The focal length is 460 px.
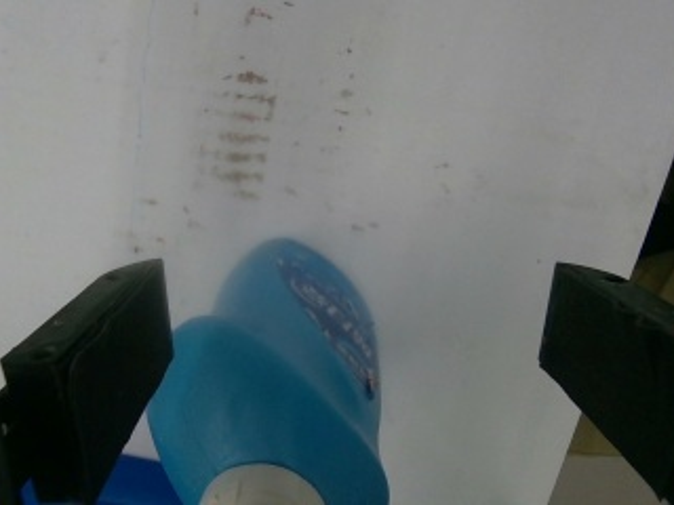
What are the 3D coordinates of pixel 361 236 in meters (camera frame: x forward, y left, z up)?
(0.275, -0.014, 0.009)

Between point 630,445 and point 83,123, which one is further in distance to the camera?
point 83,123

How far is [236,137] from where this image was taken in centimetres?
26.4

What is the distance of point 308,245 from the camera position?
10.88 inches

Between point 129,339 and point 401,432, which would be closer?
point 129,339

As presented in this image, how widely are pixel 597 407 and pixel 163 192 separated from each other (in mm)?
249

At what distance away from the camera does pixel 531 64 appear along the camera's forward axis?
0.254 metres

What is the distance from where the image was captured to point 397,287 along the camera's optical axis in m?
0.282

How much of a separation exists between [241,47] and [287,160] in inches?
2.68

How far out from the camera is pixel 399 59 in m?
0.254

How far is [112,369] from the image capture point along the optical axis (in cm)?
7.2

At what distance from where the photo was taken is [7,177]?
10.67 inches

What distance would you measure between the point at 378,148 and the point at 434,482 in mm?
224

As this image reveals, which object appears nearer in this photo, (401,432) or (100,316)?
(100,316)

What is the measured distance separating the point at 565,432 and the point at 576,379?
0.826ft

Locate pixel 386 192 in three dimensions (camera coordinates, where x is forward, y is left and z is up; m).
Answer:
(0.270, -0.028, 0.035)

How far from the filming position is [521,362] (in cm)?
29.1

